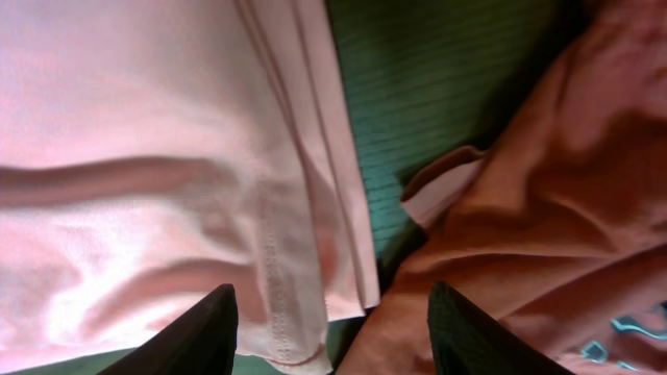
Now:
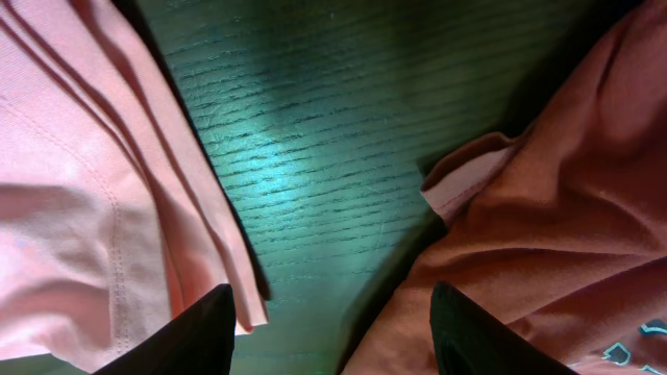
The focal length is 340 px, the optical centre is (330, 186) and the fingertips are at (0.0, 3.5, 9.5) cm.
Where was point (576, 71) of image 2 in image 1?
[536, 89]
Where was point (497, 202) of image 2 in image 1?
[471, 211]
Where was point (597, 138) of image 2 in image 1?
[558, 149]
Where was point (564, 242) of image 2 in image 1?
[532, 247]
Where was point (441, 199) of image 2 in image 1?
[420, 209]
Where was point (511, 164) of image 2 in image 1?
[482, 175]
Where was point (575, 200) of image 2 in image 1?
[541, 208]
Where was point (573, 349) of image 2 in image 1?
[548, 348]
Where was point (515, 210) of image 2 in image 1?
[487, 218]
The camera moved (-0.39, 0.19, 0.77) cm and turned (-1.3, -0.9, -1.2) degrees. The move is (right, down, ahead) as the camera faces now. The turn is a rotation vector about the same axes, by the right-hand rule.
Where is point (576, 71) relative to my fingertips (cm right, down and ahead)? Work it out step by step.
Same point in image 1: (536, 89)
Lens distortion: small
With the camera's turn undone = (536, 89) rotated by (1.3, 0.9, 1.2) degrees = (547, 84)
Disparity in x = 547 - 576 = -29 px
Pixels from centre = 547 - 330 = 217 px
Depth = (focal length * move right - pixels from centre * move ahead) / disparity = (340 * (-0.39) - 217 * 0.77) / (-29) = (-132.6 - 167.09) / (-29) = -299.69 / (-29) = 10.3 cm
Right of the camera = (x - centre x) * depth / focal length = (576 - 330) * 10.3 / 340 = 7.5 cm
Down from the camera = (y - centre y) * depth / focal length = (71 - 186) * 10.3 / 340 = -3.5 cm
Offset = (right, down, depth) - fingertips = (7.5, -3.5, 10.3) - (0.0, 3.5, 9.5) = (7.5, -7.0, 0.8) cm
Is that point where the fingertips would close? no
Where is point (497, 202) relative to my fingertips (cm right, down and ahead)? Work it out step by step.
Same point in image 1: (471, 211)
Lens distortion: small
With the camera's turn undone = (471, 211) rotated by (1.3, 0.9, 1.2) degrees = (477, 206)
Disparity in x = 477 - 497 = -20 px
Pixels from centre = 477 - 330 = 147 px
Depth = (focal length * move right - pixels from centre * move ahead) / disparity = (340 * (-0.39) - 147 * 0.77) / (-20) = (-132.6 - 113.19) / (-20) = -245.79 / (-20) = 12.3 cm
Right of the camera = (x - centre x) * depth / focal length = (497 - 330) * 12.3 / 340 = 6.0 cm
Down from the camera = (y - centre y) * depth / focal length = (202 - 186) * 12.3 / 340 = 0.6 cm
Offset = (right, down, depth) - fingertips = (6.0, 0.6, 12.3) - (0.0, 3.5, 9.5) = (6.0, -2.9, 2.8) cm
Is that point where the fingertips would close? no
